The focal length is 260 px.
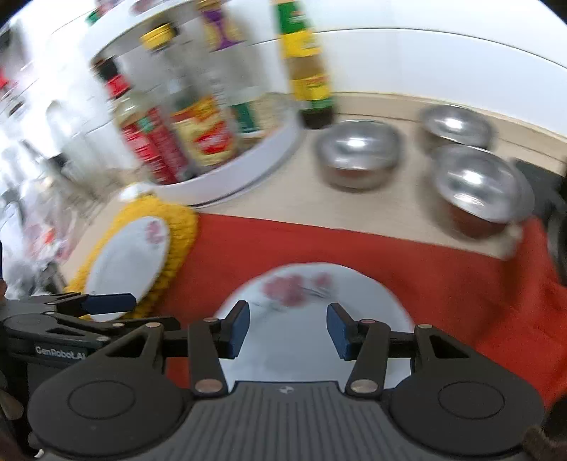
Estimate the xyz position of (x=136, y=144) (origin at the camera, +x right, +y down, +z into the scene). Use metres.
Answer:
(-0.203, -0.137, 0.301)

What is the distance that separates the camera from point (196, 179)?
0.332 m

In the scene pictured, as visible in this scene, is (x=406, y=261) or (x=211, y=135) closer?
(x=406, y=261)

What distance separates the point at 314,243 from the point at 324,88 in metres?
0.270

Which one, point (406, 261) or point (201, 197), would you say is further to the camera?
point (201, 197)

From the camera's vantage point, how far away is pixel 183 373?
22.5 cm

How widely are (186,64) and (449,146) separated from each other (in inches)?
12.29

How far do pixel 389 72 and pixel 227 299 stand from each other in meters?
0.419

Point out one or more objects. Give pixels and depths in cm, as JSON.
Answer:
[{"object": "beige counter", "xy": [283, 198], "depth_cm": 34.7}]

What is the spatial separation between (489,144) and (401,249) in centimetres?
19.7

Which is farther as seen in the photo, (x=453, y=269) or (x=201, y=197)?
(x=201, y=197)

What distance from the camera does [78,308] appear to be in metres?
0.190

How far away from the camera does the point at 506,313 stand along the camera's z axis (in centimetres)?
14.9

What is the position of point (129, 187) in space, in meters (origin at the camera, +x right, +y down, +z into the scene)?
(-0.291, -0.108, 0.425)

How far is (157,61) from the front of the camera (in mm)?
225

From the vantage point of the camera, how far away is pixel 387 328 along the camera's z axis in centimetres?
8.8

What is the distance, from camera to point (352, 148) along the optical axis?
32.6 cm

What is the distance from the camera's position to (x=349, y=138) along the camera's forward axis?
0.328 m
